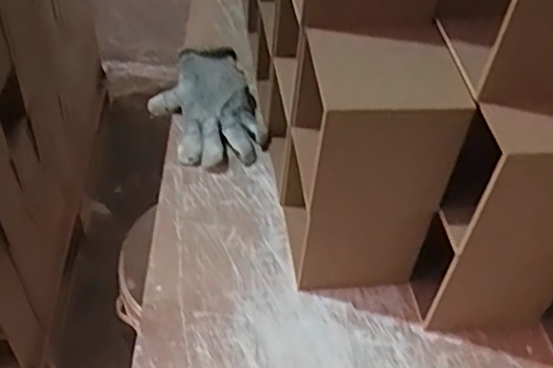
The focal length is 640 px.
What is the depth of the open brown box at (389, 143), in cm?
56.7
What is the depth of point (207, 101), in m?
0.74
